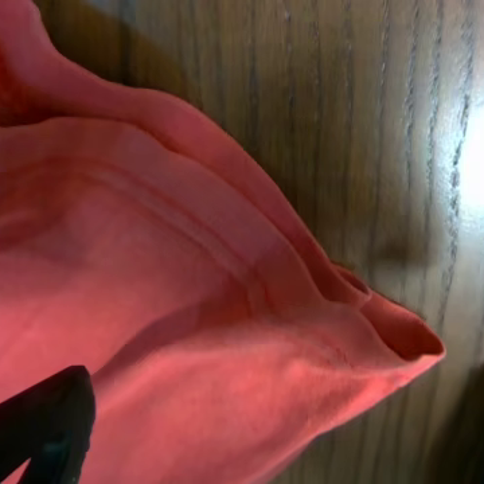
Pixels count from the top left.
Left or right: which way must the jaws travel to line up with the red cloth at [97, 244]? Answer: Left
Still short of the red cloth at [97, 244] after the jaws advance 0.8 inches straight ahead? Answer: Yes
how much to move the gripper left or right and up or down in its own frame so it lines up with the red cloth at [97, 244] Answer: 2.2 inches to the left / 0.9 inches up
